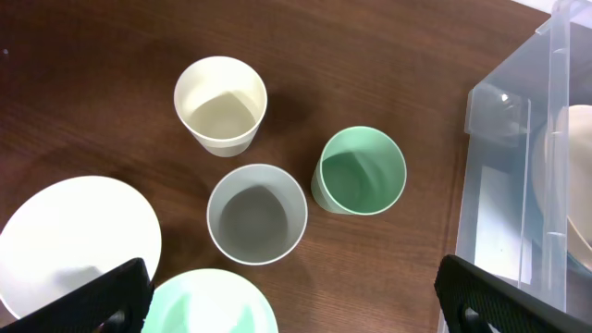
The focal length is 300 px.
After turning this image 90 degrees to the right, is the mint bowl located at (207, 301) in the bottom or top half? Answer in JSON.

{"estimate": "top"}

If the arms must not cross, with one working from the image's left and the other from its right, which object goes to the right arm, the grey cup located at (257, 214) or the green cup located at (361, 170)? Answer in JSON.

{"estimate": "the green cup"}

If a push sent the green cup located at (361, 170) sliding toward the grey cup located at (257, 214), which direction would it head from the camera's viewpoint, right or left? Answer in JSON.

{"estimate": "left"}

